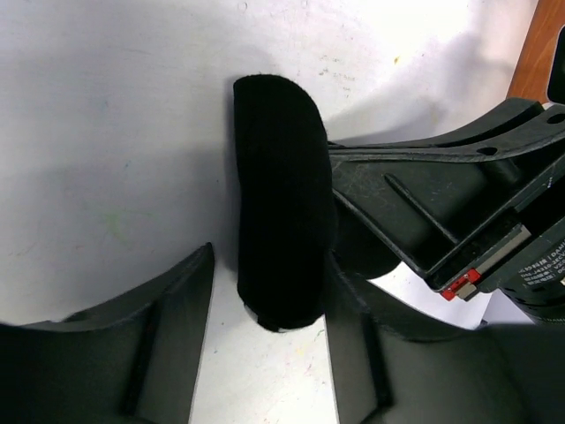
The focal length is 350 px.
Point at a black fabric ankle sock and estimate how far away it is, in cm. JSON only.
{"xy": [289, 216], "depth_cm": 13.8}
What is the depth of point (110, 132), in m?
0.110
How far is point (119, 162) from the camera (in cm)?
11.5
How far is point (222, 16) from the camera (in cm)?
12.1
